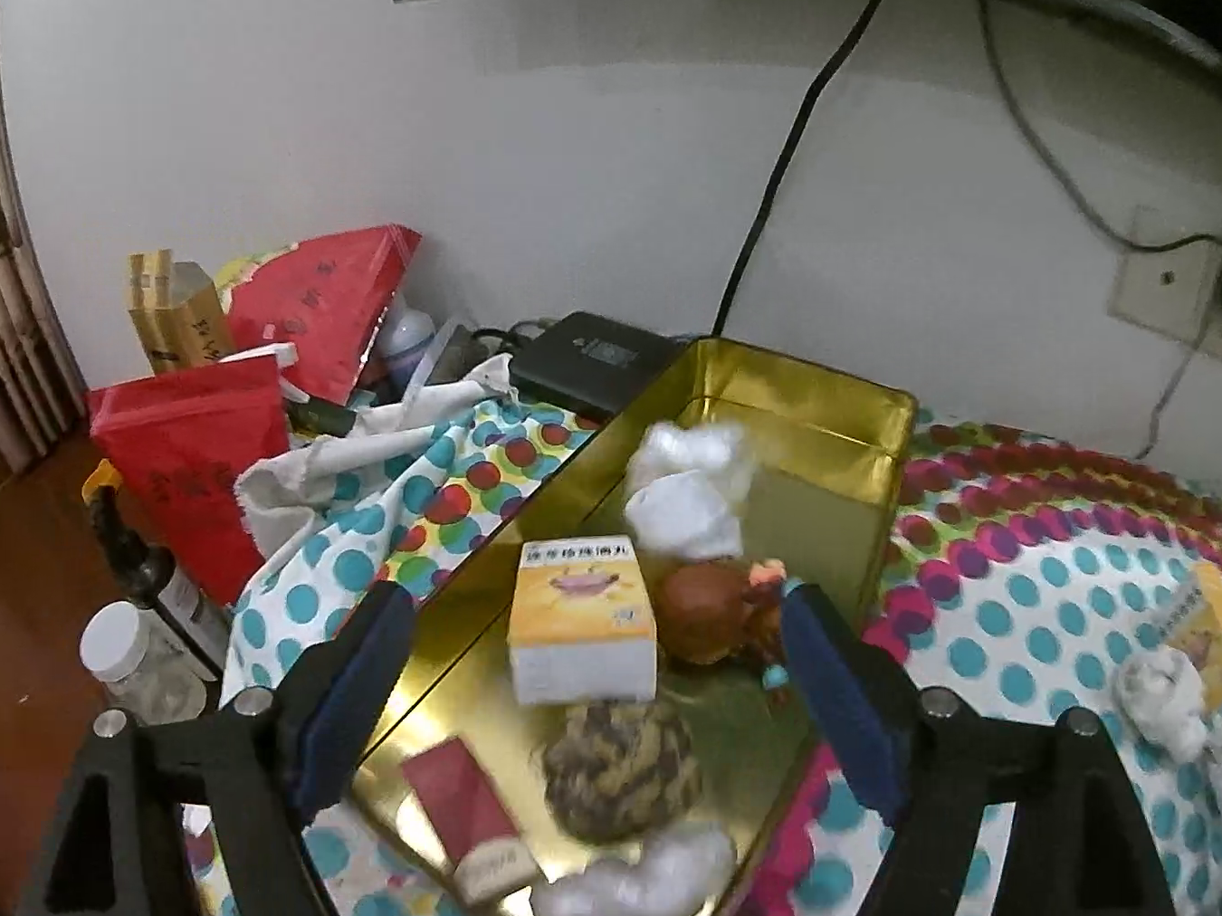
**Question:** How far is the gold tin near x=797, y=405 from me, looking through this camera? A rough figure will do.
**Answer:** 35 centimetres.

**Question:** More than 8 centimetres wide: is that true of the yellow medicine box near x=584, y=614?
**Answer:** No.

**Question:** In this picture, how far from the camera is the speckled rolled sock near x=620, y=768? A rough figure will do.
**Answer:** 15 centimetres.

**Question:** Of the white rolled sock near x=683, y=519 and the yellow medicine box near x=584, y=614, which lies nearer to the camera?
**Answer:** The yellow medicine box.

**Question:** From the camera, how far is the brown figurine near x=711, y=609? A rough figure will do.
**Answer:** 21 centimetres.

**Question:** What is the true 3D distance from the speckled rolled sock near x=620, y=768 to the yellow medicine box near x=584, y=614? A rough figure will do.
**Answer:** 6 centimetres.

